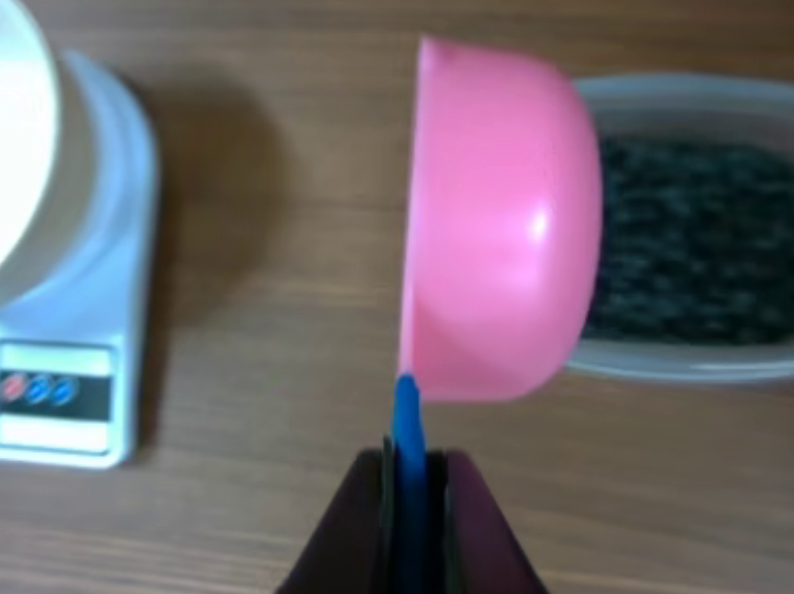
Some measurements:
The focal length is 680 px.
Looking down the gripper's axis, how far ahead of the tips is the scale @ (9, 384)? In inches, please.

8 inches or so.

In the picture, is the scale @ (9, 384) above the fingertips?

Yes.

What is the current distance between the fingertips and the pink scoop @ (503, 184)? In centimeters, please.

Looks like 5 centimeters.

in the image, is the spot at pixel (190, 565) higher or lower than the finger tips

In the image, the spot at pixel (190, 565) appears lower than the finger tips.

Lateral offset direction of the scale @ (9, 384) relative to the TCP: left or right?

Looks like left.

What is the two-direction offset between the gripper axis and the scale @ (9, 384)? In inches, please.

Move 8 inches to the left and 6 inches down.

